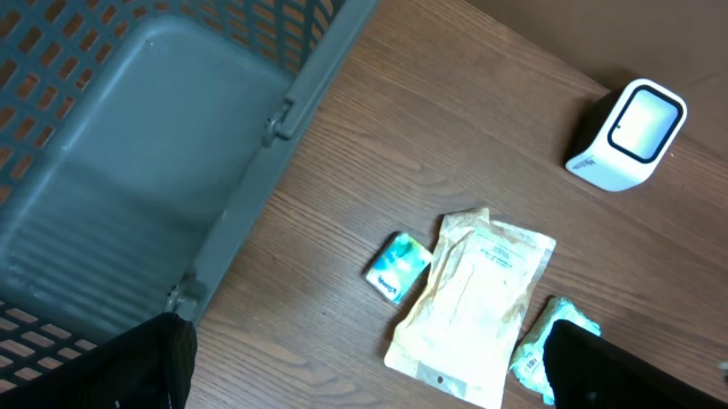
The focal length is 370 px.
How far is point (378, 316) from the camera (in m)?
0.457
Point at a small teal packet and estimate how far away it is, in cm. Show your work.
Pixel: (403, 260)
Endpoints: (379, 291), (417, 242)
Span in the image = √((417 − 379)² + (291 − 242)²) = 62 px
Real span ≈ 7.3 cm
Distance from the camera = focal length × real span / span in the image = 370 × 7.3 / 62 = 43.6 cm
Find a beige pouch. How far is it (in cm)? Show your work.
Pixel: (456, 334)
Endpoints: (427, 284), (521, 322)
Span in the image = √((521 − 427)² + (322 − 284)²) = 101 px
Real span ≈ 12.5 cm
Distance from the camera = focal length × real span / span in the image = 370 × 12.5 / 101 = 45.8 cm
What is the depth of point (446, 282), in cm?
44.0
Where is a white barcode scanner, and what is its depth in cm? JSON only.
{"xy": [635, 119], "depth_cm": 45.8}
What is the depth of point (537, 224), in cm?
50.3
